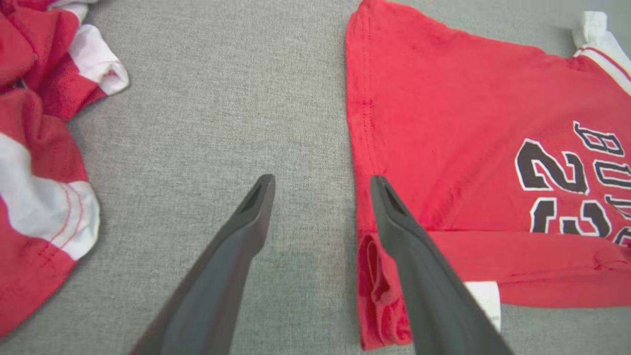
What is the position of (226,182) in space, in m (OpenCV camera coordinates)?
(-0.053, 0.007, 0.142)

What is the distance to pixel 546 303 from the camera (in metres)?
0.156

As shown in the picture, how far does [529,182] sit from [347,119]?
5.93 inches

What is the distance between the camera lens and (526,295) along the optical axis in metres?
0.154

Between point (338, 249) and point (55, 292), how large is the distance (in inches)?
5.94

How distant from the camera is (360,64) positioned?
0.176 meters

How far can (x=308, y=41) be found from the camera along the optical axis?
0.601 ft

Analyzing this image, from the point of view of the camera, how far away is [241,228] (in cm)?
7.5

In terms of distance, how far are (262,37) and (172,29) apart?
0.062 metres

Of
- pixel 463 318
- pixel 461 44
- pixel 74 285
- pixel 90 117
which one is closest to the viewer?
pixel 463 318

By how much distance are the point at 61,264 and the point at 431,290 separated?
0.163m

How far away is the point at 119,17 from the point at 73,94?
2.82 inches

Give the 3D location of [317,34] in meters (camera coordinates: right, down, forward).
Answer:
(0.001, -0.106, 0.187)

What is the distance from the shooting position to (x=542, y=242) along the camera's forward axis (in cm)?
15.7

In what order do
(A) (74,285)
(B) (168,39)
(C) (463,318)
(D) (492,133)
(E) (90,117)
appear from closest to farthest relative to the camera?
(C) (463,318)
(A) (74,285)
(E) (90,117)
(B) (168,39)
(D) (492,133)

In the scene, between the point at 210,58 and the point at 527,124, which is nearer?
the point at 210,58

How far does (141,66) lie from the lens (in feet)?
0.502

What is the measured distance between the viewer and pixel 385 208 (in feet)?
0.278

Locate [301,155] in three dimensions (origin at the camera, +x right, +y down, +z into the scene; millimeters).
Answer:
(-9, -9, 155)

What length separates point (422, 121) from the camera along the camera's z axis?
17.9 cm

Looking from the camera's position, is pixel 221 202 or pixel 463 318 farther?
pixel 221 202

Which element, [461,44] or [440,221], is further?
[461,44]

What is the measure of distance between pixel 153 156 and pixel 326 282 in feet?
0.409
